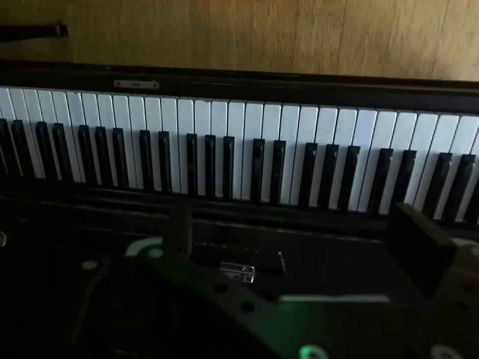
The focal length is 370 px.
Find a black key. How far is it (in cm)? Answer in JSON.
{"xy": [466, 165], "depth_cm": 45.3}
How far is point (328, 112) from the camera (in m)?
0.466
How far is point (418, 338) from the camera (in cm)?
7.5
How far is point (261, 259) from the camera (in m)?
0.461
